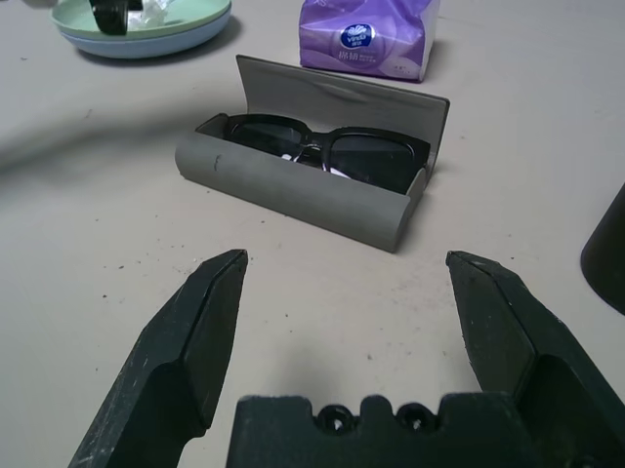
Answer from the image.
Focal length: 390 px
Q: Is the camera more than 8 cm away from point x=123, y=335? Answer yes or no.
A: yes
Q: What is the true 3D distance from point x=583, y=421 to point x=390, y=298? Answer in a sentence.
A: It comes to 12.0 cm.
Q: Checking: how far is point x=583, y=421 from my camera right now? Tell me briefly.
A: 6.7 cm or so.
